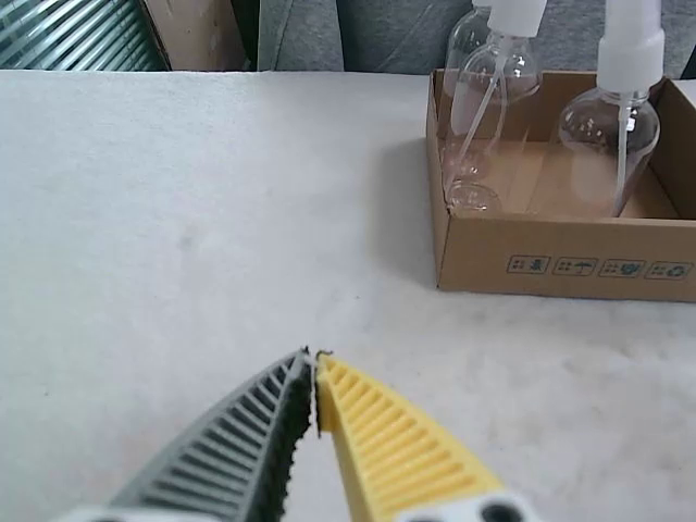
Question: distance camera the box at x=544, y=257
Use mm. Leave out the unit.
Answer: 240

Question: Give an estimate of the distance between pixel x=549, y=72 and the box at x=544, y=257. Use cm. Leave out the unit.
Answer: 15.2

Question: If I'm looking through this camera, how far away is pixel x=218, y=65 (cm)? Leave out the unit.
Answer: 111.6

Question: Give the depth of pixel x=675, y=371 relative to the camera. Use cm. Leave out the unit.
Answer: 22.9

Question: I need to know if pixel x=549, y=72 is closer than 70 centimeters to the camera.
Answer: yes

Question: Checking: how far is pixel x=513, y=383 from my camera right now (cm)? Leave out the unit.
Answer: 22.6

